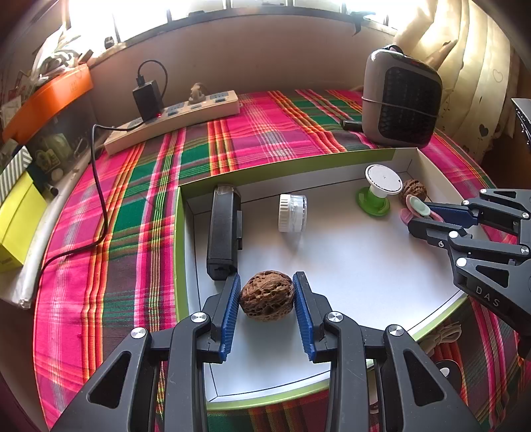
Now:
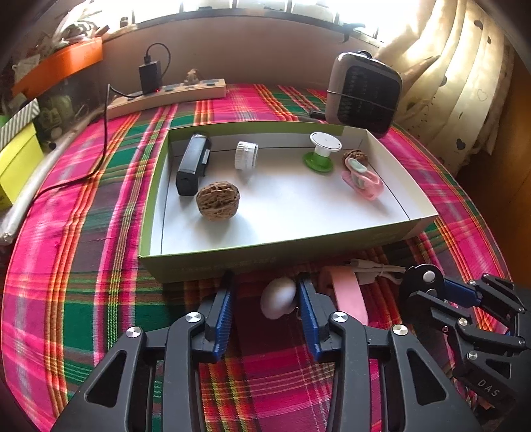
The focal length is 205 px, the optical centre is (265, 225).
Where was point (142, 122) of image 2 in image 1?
[147, 159]
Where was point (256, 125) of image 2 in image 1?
[295, 164]
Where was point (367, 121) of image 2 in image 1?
[412, 132]
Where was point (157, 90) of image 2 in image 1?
[158, 115]
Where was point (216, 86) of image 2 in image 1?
[227, 101]
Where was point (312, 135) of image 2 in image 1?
[367, 173]
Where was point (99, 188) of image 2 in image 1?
[111, 262]
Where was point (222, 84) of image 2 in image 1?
[234, 97]
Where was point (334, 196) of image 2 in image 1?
[397, 251]
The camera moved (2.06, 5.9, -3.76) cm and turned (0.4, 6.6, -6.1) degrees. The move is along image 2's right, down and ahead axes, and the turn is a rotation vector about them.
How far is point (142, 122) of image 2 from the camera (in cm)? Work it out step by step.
In image 1: (147, 159)
Lens distortion: too large to triangulate
Estimated depth: about 26.4 cm
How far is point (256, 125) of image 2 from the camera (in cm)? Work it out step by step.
In image 1: (295, 164)
Lens distortion: too large to triangulate
Estimated depth: about 19.6 cm
